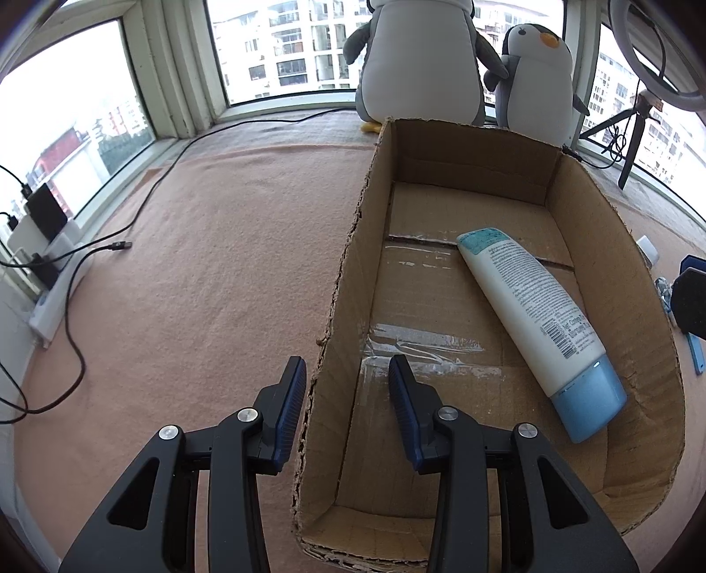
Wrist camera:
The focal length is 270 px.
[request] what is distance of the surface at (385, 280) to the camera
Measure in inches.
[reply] The depth is 6 inches.
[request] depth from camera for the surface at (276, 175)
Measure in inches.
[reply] It's roughly 10 inches from the lens.
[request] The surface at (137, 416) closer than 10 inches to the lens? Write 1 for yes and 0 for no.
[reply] 1
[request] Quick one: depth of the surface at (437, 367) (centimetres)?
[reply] Depth: 13 centimetres.
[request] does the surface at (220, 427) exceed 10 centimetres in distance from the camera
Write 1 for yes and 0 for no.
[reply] 0
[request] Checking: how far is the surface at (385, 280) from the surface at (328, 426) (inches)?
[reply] About 4 inches.
